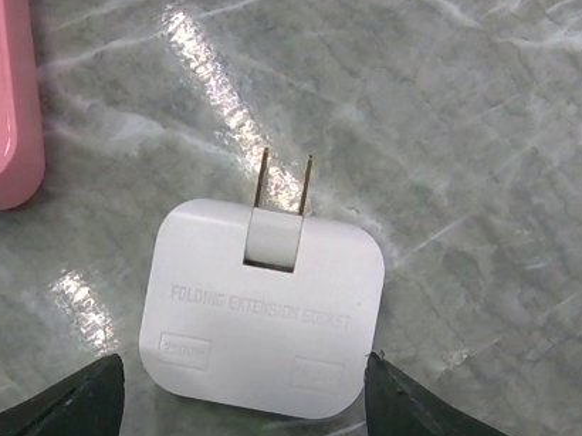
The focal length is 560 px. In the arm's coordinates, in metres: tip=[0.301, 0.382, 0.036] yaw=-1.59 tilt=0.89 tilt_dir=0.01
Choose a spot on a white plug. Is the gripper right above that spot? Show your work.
White plug: pixel (260, 311)
Where the gripper would land: (242, 367)
Gap right in the image ≈ 0.006 m
Gap up in the image ≈ 0.016 m
Image right, in the arm's axes = (cos(yaw), sin(yaw)) = (cos(-1.59), sin(-1.59)) = (-0.019, -1.000)
Image up, in the arm's axes = (-sin(yaw), cos(yaw)) = (1.000, -0.019)
Move = gap right * image right + gap up * image up = 0.006 * (-0.019, -1.000) + 0.016 * (1.000, -0.019) = (0.016, -0.006) m
New position = tip + move = (0.301, 0.382) + (0.016, -0.006) = (0.317, 0.376) m
Length of the move = sqrt(0.016^2 + (-0.006)^2) = 0.017 m
Lined up (within 0.02 m)? 0.017 < 0.02, so yes
